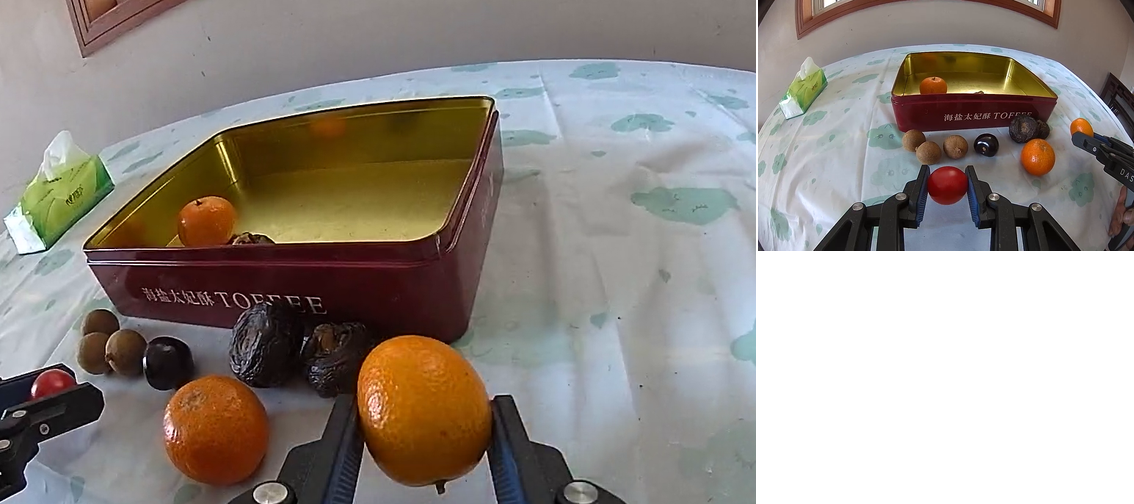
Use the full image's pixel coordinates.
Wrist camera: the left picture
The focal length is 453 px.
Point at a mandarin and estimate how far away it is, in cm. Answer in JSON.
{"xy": [424, 410], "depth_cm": 10.3}
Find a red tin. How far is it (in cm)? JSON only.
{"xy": [296, 302], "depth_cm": 19.1}
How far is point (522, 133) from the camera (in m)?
0.351
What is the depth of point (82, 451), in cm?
16.7
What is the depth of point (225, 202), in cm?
27.9
